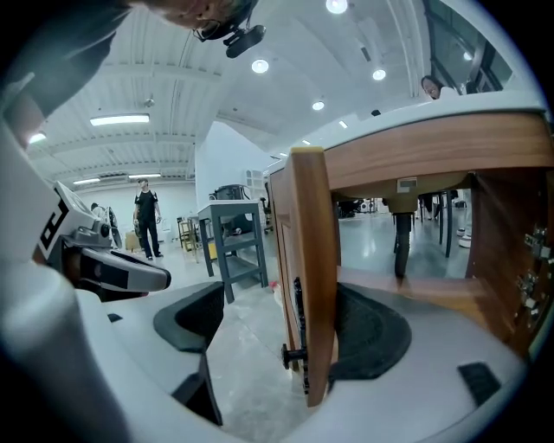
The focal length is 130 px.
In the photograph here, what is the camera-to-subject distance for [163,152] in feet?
9.507

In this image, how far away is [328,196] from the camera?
64 mm

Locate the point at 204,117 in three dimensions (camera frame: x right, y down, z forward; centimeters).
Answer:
(-141.7, -202.8, 202.8)

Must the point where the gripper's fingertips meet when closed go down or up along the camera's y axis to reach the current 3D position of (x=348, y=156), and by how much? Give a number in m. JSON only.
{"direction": "up", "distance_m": 0.155}

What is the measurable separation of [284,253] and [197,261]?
212.0 cm

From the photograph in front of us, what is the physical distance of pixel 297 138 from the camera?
242.55 inches

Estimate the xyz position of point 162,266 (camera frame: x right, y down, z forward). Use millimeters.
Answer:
(-1864, 768, 1686)

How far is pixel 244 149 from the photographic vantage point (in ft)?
12.882

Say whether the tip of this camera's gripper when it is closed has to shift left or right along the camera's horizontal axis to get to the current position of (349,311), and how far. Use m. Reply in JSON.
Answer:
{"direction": "right", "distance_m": 0.046}

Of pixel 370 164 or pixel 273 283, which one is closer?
pixel 370 164

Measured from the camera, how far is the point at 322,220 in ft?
0.213

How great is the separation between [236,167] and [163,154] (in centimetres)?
236.4

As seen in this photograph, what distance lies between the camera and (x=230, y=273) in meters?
0.980

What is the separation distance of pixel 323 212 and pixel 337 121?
23.248 feet

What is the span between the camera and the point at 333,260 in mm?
65

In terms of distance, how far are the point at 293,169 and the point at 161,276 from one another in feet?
0.530

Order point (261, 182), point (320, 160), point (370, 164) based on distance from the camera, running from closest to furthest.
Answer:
1. point (320, 160)
2. point (370, 164)
3. point (261, 182)

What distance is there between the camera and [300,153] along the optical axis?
6.3 cm

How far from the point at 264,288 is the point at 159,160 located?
489.0 cm

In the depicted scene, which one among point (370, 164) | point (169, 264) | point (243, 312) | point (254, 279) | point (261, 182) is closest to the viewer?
point (370, 164)

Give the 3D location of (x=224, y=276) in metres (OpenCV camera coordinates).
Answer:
(-0.374, 0.416, 0.876)

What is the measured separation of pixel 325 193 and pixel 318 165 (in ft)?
0.049

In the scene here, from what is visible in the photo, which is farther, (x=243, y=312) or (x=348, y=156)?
(x=243, y=312)

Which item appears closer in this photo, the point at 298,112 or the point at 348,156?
the point at 348,156

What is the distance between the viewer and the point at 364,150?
164 mm

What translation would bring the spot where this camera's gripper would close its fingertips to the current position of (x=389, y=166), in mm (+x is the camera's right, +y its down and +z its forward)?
(165, -126, 35)

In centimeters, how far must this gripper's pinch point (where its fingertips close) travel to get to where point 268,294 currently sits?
102.8
